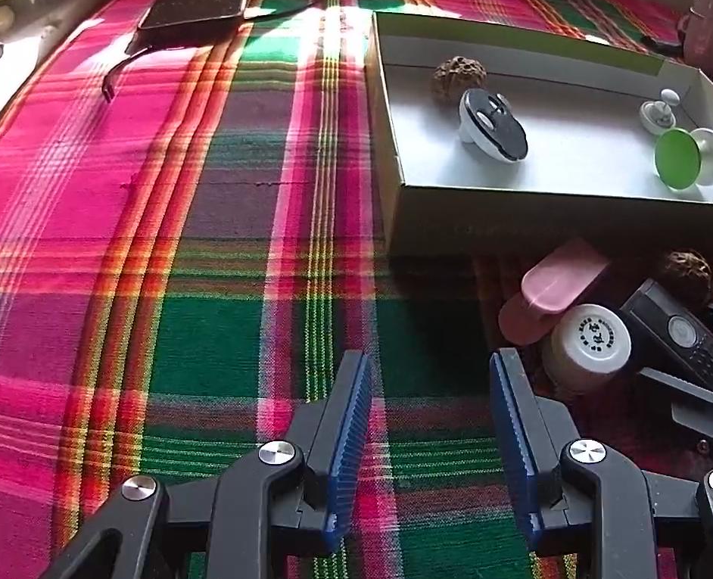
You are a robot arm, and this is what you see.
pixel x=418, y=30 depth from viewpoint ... 0.23 meters
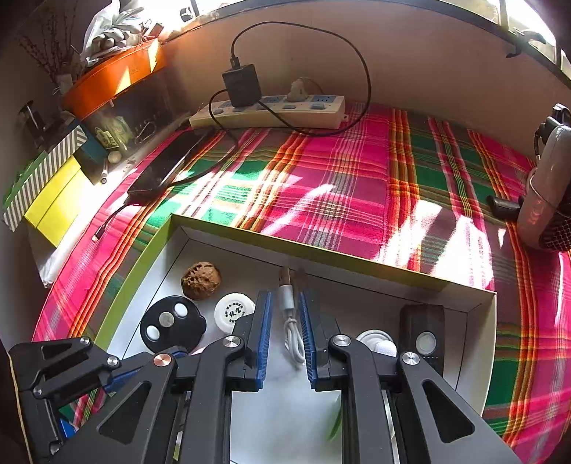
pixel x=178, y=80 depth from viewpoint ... 0.39 meters
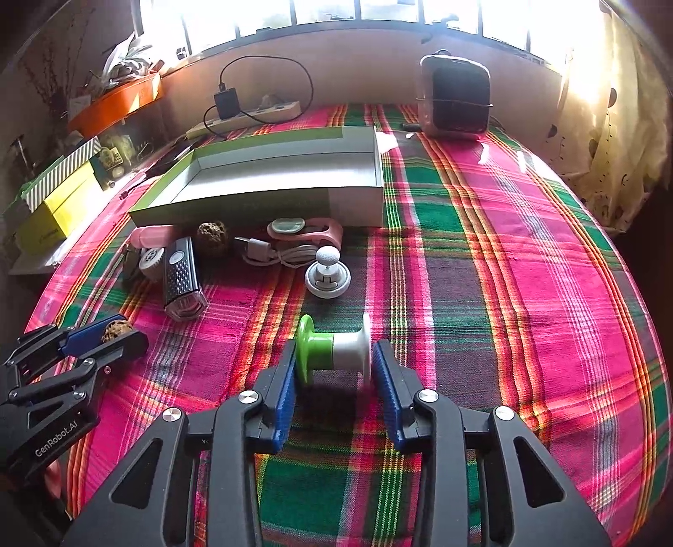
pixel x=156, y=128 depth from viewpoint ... 0.47 meters
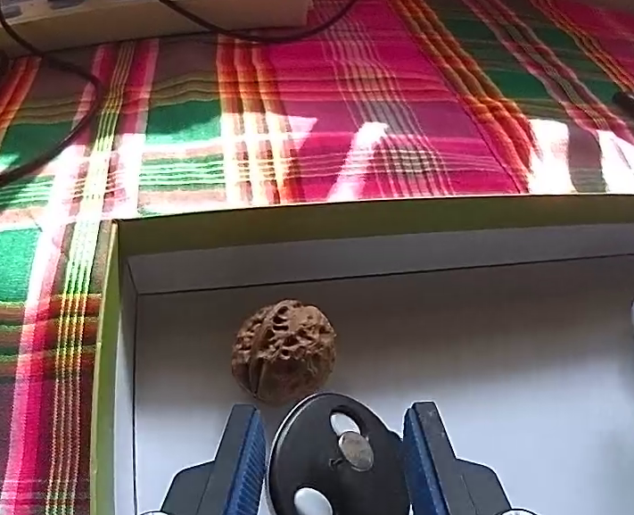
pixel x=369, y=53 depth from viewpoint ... 0.31 meters
